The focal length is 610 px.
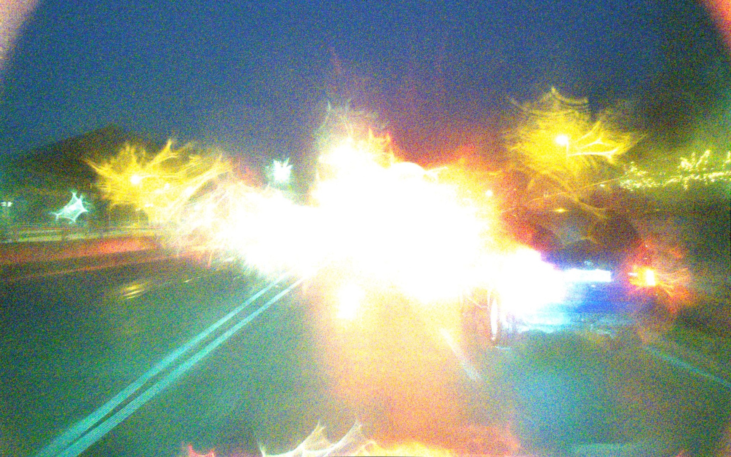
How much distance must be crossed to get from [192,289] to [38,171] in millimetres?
38080

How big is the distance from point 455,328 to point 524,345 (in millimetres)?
2596

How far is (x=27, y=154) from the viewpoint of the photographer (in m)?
40.4

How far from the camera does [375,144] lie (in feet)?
240

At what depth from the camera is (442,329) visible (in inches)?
353

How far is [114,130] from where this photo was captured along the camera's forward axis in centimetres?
4104

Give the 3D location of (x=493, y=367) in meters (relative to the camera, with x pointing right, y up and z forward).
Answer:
(1.36, -1.52, 6.85)

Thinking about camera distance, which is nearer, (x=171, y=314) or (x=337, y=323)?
(x=337, y=323)

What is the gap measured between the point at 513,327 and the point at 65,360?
498cm

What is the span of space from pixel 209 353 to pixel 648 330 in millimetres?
5000

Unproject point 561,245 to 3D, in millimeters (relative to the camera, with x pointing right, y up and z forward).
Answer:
(2091, -221, 6779)

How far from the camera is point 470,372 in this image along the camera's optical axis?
21.6ft

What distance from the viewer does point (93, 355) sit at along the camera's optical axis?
22.9 feet

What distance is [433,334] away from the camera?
8662 millimetres

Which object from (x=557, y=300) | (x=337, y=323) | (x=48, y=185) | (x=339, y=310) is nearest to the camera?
(x=557, y=300)

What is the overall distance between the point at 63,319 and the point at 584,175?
770cm

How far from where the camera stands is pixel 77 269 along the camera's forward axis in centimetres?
1749

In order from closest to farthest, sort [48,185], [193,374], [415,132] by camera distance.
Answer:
1. [193,374]
2. [48,185]
3. [415,132]

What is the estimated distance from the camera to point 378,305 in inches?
452

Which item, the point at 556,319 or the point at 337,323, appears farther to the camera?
the point at 337,323

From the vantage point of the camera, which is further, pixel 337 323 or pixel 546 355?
pixel 337 323

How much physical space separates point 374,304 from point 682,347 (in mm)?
5497

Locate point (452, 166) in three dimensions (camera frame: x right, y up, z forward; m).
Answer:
(9.57, 6.59, 72.78)
